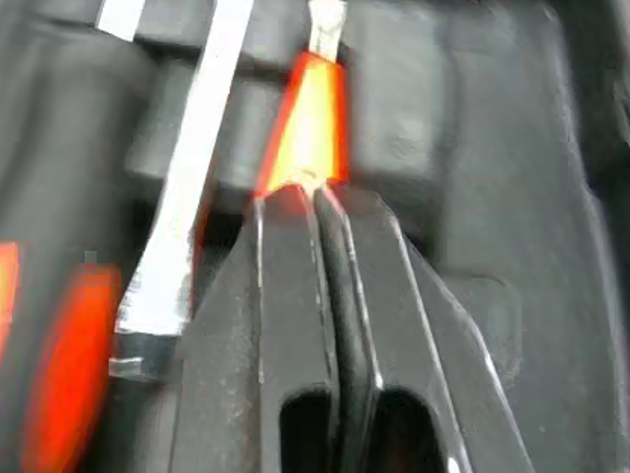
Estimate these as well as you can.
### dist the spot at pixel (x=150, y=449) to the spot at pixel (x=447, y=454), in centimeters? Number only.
4.8

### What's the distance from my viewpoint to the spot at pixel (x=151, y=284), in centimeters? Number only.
9.2

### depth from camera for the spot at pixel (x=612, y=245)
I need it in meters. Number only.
0.112

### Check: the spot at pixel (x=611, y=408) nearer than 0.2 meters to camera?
Yes.

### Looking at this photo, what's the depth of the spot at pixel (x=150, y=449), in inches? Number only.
3.3

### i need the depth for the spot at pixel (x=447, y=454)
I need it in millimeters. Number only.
55

